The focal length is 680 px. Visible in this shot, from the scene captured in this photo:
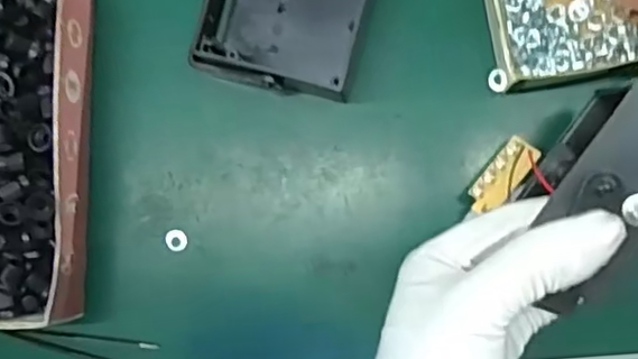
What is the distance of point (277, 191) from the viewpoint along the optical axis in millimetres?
390

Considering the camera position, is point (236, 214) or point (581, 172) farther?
point (236, 214)

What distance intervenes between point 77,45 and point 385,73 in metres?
0.172

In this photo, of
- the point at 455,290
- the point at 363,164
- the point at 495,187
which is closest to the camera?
the point at 455,290

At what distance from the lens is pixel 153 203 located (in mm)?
396

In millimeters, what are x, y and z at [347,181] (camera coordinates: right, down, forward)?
(15, 2, 387)

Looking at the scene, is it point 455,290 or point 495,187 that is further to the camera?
point 495,187

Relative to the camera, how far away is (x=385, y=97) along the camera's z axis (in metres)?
0.387

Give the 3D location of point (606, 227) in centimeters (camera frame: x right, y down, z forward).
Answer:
(10.6, 1.8, 25.6)

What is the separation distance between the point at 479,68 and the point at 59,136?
0.230 meters

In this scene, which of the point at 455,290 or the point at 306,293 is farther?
the point at 306,293

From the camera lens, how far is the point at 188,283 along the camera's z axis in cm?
39.3

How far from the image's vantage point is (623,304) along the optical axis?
15.90 inches

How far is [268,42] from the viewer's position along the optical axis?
394 millimetres

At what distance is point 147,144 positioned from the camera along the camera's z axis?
0.398m

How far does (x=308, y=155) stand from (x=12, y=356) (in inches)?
8.37

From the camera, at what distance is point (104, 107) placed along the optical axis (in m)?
0.402

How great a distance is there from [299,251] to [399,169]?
73mm

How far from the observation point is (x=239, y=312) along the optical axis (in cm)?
38.7

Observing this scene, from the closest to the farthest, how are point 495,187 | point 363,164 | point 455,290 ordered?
point 455,290
point 495,187
point 363,164

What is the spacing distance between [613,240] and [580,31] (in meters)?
0.158

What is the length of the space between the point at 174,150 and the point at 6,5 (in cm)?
11.6

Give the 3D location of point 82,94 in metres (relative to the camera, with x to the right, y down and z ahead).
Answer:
(-0.135, -0.048, 0.388)
